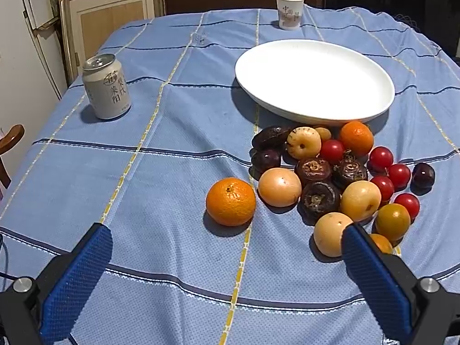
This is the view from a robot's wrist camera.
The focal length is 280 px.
Comparing closeness to the camera, which of these claims is accurate: the pale yellow round fruit at pixel <329, 227> is nearer or the paper cup is nearer?

the pale yellow round fruit is nearer

If my eyes are on the orange at pixel <231, 198> and I'm where the camera is, should I glance left or right to spot the pale yellow round fruit at pixel <329, 227>?

right

If the orange at pixel <231, 198> and the pale yellow round fruit at pixel <329, 227> were packed in a box in reverse order from how the photo shows them, which side would the pale yellow round fruit at pixel <329, 227> be on, left or right?

left

